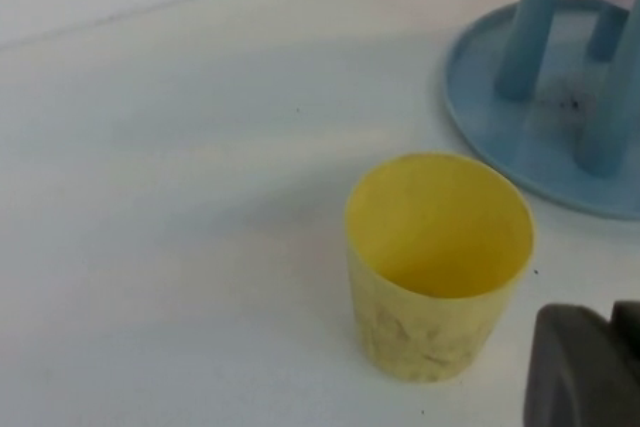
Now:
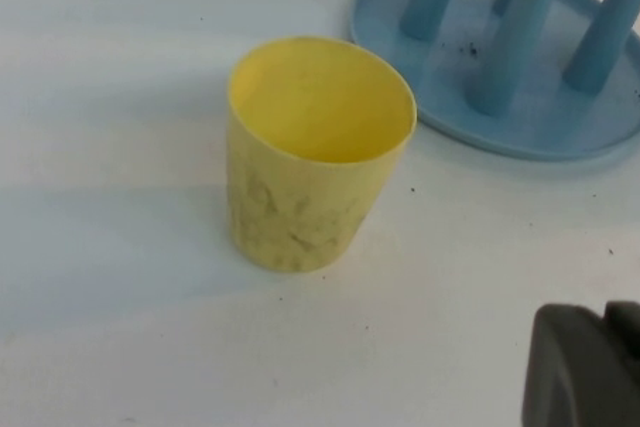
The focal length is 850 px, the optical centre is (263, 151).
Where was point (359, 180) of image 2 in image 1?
[488, 306]
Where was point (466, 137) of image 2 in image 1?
[582, 206]
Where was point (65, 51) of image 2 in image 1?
[175, 169]
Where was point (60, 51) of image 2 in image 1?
[170, 170]
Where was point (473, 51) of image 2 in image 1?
[575, 104]
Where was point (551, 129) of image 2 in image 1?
out of view
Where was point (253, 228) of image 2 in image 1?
[386, 349]
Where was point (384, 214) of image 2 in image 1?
[511, 303]
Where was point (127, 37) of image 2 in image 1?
[230, 144]
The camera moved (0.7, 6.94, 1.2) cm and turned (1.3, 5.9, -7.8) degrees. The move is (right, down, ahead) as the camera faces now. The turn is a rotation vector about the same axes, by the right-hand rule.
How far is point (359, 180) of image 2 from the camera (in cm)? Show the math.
Match in image 1: (488, 306)
Lens distortion: small
Without the rotation = (488, 306) rotated by (-1.3, -5.9, 7.8) degrees = (374, 345)
Shift in y = 345 − 180 = 165 px
Pixels from centre = 345 − 151 = 194 px
Depth = (focal length × move down − pixels from centre × move ahead) ÷ shift = (850 × 6.94 − 194 × 1.2) ÷ 165 = (5899 − 232.8) ÷ 165 = 5666.2 ÷ 165 = 34.3 cm
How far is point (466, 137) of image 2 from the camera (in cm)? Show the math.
Match in image 1: (582, 206)
Lens distortion: small
Without the rotation = (582, 206) rotated by (-1.3, -5.9, 7.8) degrees = (475, 259)
Shift in y = 259 − 137 = 122 px
Pixels from centre = 259 − 151 = 108 px
Depth = (focal length × move down − pixels from centre × move ahead) ÷ shift = (850 × 6.94 − 108 × 1.2) ÷ 122 = (5899 − 129.6) ÷ 122 = 5769.4 ÷ 122 = 47.3 cm
